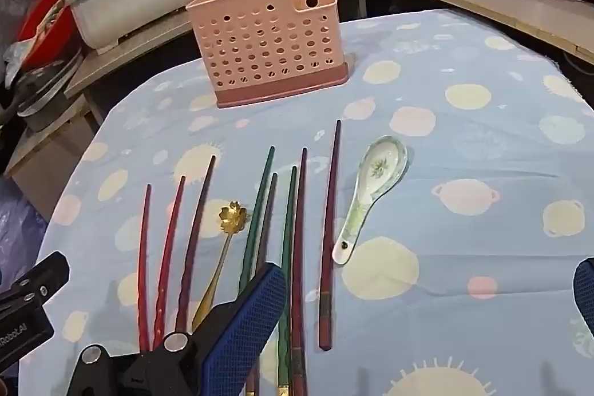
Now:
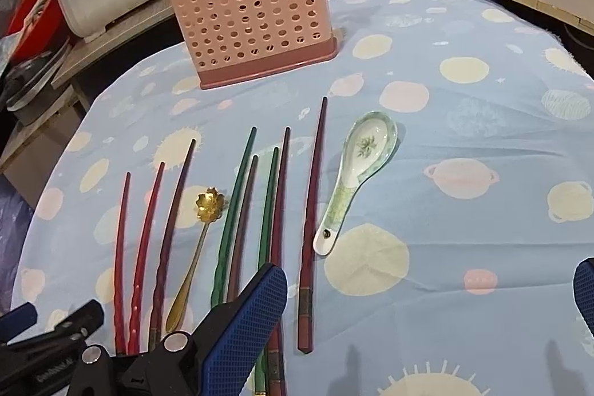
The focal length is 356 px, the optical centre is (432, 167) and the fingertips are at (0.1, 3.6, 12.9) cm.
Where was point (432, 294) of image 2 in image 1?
[440, 299]
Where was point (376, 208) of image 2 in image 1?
[389, 222]
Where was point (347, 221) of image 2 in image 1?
[363, 234]
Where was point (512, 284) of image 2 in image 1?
[512, 290]
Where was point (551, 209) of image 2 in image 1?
[546, 225]
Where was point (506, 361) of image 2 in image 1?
[505, 358]
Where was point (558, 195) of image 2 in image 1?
[552, 213]
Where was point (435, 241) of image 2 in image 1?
[442, 252]
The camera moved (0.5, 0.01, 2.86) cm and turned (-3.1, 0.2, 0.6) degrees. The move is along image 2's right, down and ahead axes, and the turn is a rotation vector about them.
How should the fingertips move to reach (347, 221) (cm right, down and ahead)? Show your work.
Match in image 1: (363, 234)
Lens distortion: small
Corrected for the turn = (363, 234) rotated by (3.1, -0.2, -0.6) degrees = (363, 215)
Parallax in x = 363 − 347 = 16 px
Pixels from centre = 363 − 432 = -69 px
Depth = (focal length × move right − pixels from centre × move ahead) / parallax = (356 × 0.5 − (-69) × 2.86) / 16 = (178 − (-197.34)) / 16 = 375.34 / 16 = 23.5 cm
Right of the camera ≈ -5.7 cm
Down from the camera ≈ 3.7 cm
Offset = (right, down, depth) − fingertips = (-5.7, 3.7, 23.5) − (0.1, 3.6, 12.9) = (-5.8, 0.1, 10.6) cm
Would the fingertips close on that exact spot? no
